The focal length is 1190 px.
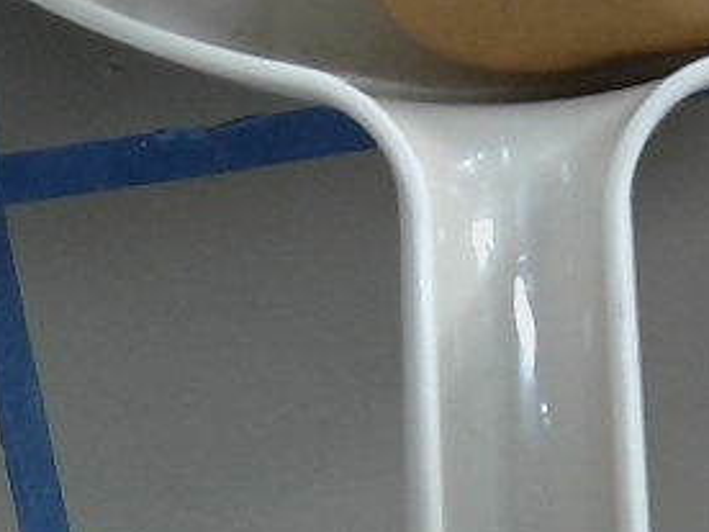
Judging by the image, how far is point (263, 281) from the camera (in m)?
0.242

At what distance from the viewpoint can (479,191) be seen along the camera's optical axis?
153 mm

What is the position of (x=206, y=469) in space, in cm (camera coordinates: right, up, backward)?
(-3.0, -4.2, -24.5)

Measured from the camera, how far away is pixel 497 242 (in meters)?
0.152

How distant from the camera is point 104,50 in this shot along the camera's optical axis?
0.241 meters

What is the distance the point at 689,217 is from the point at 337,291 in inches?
2.85

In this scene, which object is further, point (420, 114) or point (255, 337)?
point (255, 337)

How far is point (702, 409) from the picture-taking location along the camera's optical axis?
240 millimetres

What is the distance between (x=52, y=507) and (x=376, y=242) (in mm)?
86

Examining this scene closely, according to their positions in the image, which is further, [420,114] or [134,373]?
[134,373]

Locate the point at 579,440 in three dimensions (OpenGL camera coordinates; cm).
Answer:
(2.8, -2.2, -14.6)

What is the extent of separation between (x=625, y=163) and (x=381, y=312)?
0.099m

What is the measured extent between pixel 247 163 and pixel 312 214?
16 millimetres

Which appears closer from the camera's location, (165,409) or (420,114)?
(420,114)

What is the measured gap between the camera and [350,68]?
210 millimetres

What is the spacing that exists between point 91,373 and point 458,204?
4.63 inches

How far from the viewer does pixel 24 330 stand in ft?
0.803

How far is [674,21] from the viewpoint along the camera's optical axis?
17.9 centimetres

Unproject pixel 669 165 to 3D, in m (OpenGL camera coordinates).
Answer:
(0.063, 0.020, -0.239)

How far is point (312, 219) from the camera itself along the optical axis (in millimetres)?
242
